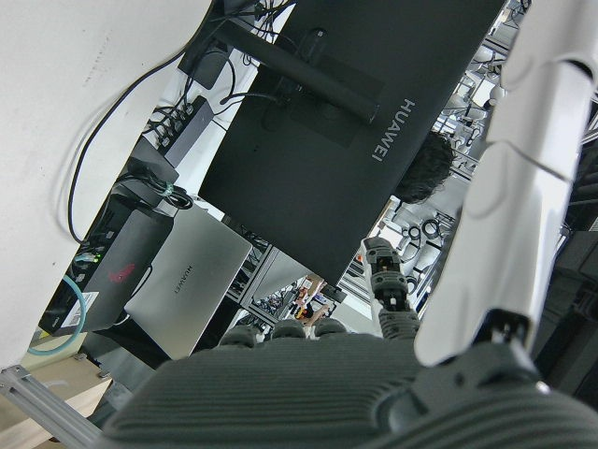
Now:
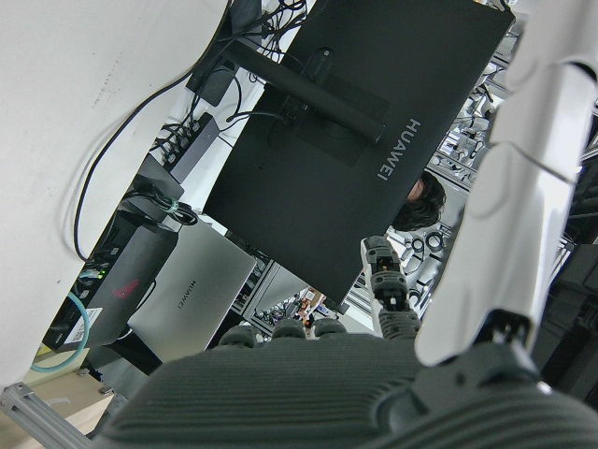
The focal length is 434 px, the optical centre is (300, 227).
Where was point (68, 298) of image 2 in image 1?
[64, 281]
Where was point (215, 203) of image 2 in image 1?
[210, 187]
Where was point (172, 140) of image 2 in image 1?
[166, 123]
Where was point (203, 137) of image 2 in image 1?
[197, 121]
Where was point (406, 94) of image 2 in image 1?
[401, 74]
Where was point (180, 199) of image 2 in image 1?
[175, 183]
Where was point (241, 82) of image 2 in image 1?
[235, 65]
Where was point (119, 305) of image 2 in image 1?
[115, 290]
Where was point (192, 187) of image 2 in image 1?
[187, 172]
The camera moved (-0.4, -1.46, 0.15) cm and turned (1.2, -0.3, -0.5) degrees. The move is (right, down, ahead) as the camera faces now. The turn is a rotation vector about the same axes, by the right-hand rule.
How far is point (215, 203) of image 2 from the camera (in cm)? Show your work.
In image 1: (210, 187)
Lens distortion: small
With the camera's turn undone = (210, 187) rotated by (-1.2, 0.3, 0.5) degrees = (213, 195)
Disparity in y = 195 - 203 = -8 px, too small to triangulate
Depth by eye ~ 80.8 cm
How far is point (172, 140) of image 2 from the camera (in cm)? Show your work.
In image 1: (166, 123)
Lens distortion: small
With the camera's turn undone = (166, 123) rotated by (-1.2, 0.3, 0.5) degrees = (170, 132)
Disparity in y = 132 - 140 = -8 px, too small to triangulate
Depth by eye ~ 79.8 cm
